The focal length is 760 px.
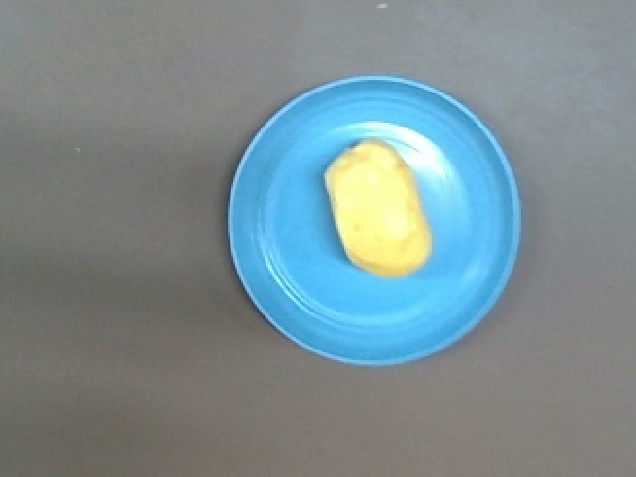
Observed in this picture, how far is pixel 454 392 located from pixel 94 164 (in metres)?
0.304

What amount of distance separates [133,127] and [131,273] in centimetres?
10.3

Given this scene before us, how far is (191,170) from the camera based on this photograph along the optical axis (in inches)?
21.11

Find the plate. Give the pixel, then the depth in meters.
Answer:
(469, 277), 0.521 meters

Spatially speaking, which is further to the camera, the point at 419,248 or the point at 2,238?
the point at 2,238

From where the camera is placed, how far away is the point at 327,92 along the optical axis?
505 millimetres

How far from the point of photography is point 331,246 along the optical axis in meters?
0.532

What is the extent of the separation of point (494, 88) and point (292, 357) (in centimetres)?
23.7

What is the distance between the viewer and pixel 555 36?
0.503 metres

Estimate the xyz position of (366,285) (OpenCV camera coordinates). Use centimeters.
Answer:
(3.5, 3.4, 53.3)

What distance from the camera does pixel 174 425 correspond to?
0.565 meters

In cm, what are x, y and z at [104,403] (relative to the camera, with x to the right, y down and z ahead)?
(-16.0, 12.4, 56.7)

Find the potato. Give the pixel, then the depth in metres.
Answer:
[380, 209], 0.481 metres

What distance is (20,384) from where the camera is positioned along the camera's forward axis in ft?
1.868

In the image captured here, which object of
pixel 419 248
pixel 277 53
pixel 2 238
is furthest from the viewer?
pixel 2 238

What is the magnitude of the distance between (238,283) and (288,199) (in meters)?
0.072

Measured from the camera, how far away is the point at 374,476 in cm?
56.0

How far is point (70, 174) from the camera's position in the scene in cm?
54.2

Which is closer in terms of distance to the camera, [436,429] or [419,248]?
[419,248]
